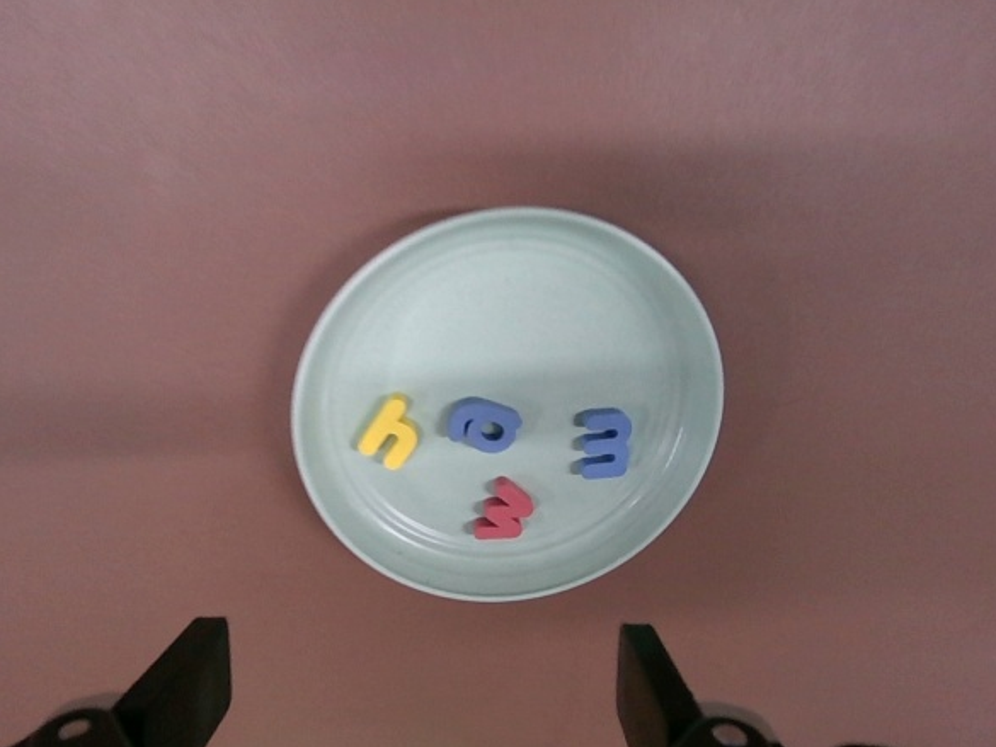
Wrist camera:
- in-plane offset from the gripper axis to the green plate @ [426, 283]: Left by 1 centimeter; up by 11 centimeters.
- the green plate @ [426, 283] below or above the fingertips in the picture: Above.
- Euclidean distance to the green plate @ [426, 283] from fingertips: 18 centimeters.
